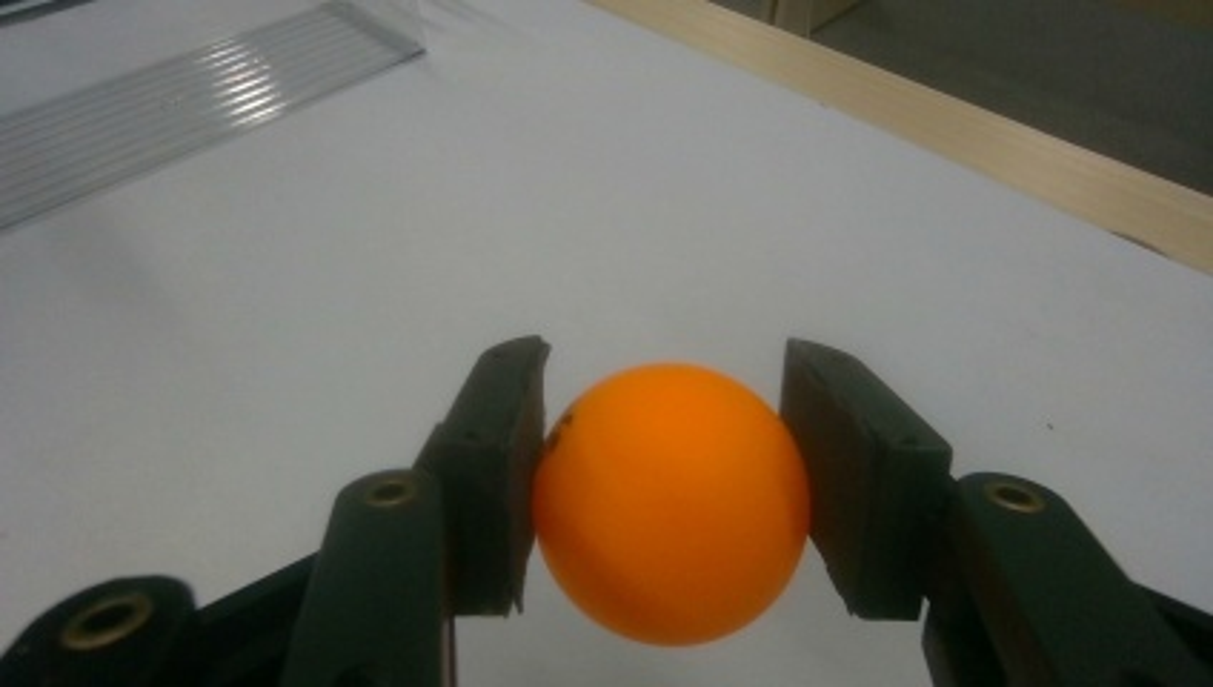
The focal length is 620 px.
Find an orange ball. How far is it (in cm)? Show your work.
Pixel: (670, 479)
Edges: (572, 405), (769, 602)
Apparent size = sqrt((769 - 572)^2 + (602 - 405)^2) = 279 px
Real size ≈ 3.5 cm
Distance from the camera = focal length * real size / apparent size = 620 * 3.5 / 279 = 7.8 cm
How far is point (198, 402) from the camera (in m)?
0.205
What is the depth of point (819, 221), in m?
0.264
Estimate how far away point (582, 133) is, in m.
0.302
